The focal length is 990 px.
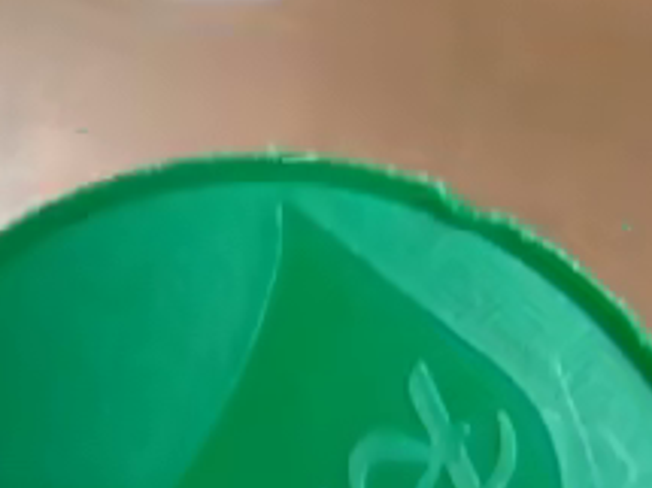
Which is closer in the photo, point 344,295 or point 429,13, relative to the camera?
point 344,295

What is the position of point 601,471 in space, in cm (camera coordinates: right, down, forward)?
(1.9, 1.6, 7.2)

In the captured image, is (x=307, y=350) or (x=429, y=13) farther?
(x=429, y=13)

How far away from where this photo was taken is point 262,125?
523 millimetres

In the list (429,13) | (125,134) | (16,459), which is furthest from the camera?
(429,13)

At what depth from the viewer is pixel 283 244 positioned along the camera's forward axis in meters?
0.074

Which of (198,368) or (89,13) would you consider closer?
(198,368)

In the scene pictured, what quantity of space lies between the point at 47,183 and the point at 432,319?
40.1 cm

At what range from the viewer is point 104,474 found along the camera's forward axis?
0.068 metres

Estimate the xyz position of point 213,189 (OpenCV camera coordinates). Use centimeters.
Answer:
(-0.9, -0.4, 7.4)

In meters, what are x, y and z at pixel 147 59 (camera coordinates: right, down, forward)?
(-0.091, -0.094, 0.490)

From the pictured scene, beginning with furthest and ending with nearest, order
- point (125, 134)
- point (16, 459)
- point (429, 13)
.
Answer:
point (429, 13)
point (125, 134)
point (16, 459)

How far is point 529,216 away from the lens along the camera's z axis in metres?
0.625

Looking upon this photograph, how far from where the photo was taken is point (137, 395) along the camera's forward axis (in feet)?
0.228

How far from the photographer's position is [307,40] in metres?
0.551

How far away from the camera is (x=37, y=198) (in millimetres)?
445

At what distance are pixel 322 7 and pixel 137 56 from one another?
0.125 meters

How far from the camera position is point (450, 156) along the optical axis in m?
0.596

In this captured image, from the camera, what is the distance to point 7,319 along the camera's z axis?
0.069 metres

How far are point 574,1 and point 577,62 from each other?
4.5 centimetres

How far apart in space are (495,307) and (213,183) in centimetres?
2.3

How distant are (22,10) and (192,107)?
0.097m
